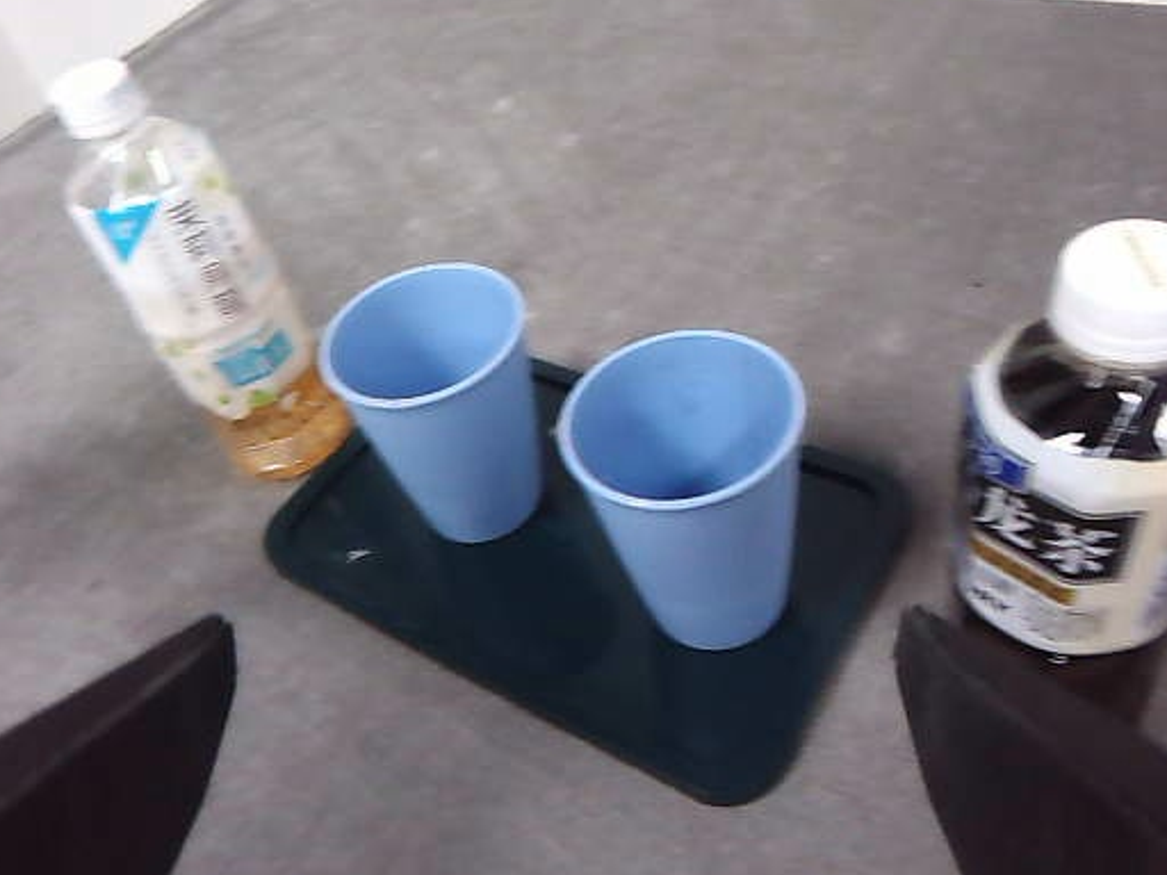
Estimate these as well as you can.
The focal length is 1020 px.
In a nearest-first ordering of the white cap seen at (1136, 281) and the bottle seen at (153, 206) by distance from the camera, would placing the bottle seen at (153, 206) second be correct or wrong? correct
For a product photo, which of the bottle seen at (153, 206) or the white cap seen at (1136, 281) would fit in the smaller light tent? the white cap
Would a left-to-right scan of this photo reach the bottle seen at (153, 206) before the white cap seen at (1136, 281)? yes
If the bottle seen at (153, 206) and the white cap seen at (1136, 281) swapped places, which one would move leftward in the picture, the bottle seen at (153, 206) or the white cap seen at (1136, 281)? the white cap
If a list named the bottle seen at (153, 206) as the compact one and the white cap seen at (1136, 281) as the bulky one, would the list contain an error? yes
